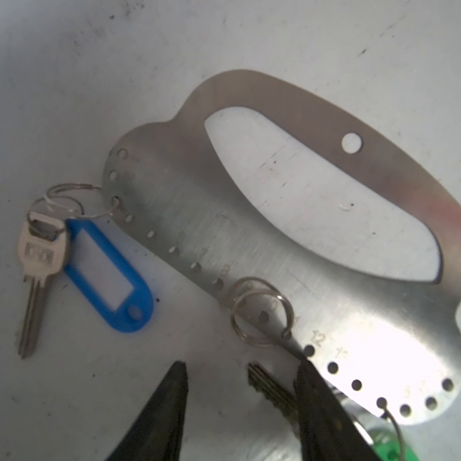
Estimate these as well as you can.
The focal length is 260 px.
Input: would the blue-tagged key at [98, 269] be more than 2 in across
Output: no
